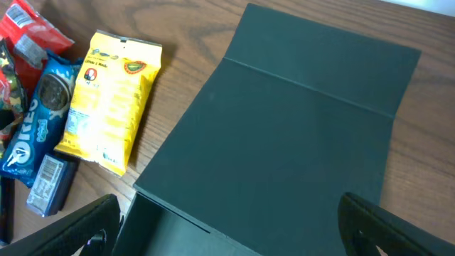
Find the left/right offset of the red snack packet seen at [32, 35] relative to the tips of the gripper.
1. left 268 millimeters
2. right 268 millimeters
1. left 268 millimeters

How far away is the yellow foil snack packet seen at [122, 61] from the hand's fingertips?
1. 43 millimeters
2. 266 millimeters
3. 145 millimeters
4. 79 millimeters
2. 266 millimeters

The red snack packet seen at [32, 35]: still ahead of the fingertips after they advance 100 millimeters in the direction they face?
1. Yes
2. No
1. Yes

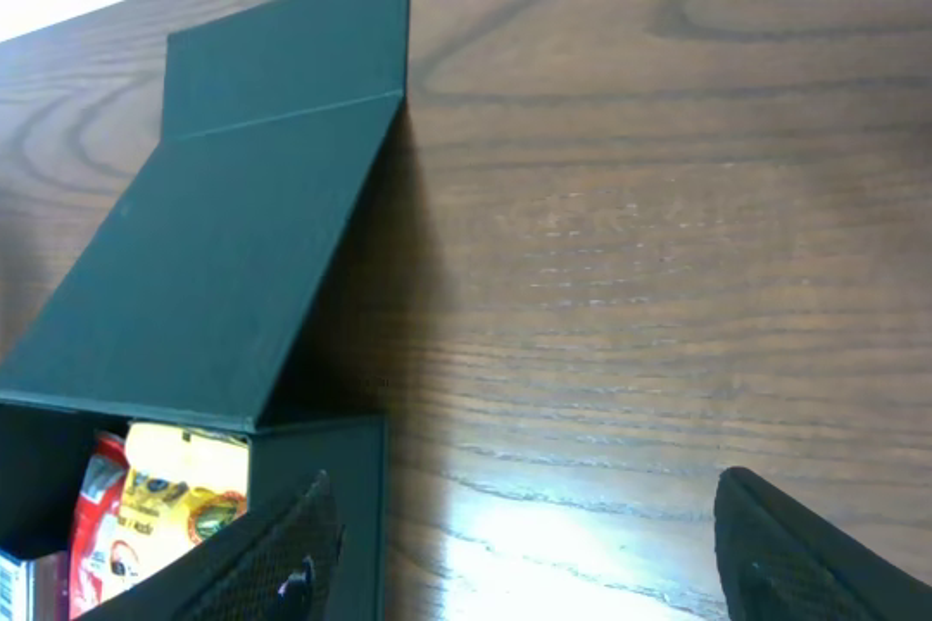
Find the left/right offset of the lid seen at [156, 342] relative to the tips of the gripper.
1. right 167 millimeters
2. left 167 millimeters
2. left 167 millimeters

The lid seen at [156, 342]: still ahead of the fingertips after they advance 300 millimeters in the direction they face?
1. No
2. Yes
1. No

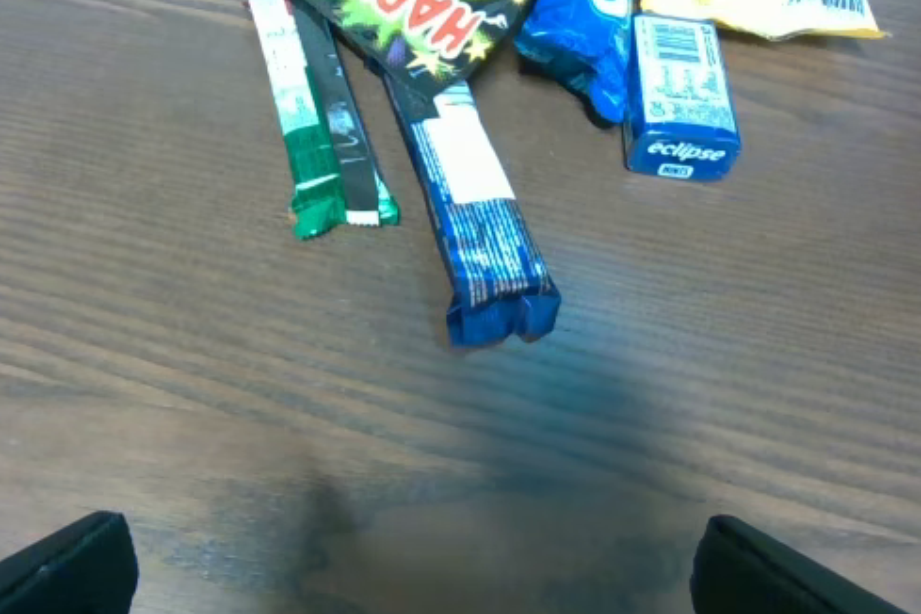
Find the left/right offset of the yellow foil snack packet seen at [784, 17] relative to the tips of the gripper.
1. left 172 millimeters
2. right 172 millimeters
2. right 172 millimeters

The yellow foil snack packet seen at [784, 17]: still ahead of the fingertips after they advance 400 millimeters in the direction they face?
1. No
2. Yes
1. No

